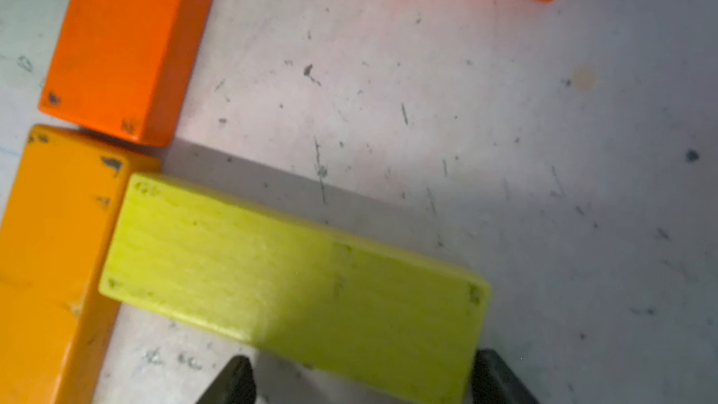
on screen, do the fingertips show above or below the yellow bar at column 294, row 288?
Below.
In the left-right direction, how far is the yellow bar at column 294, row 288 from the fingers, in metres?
0.014 m left.
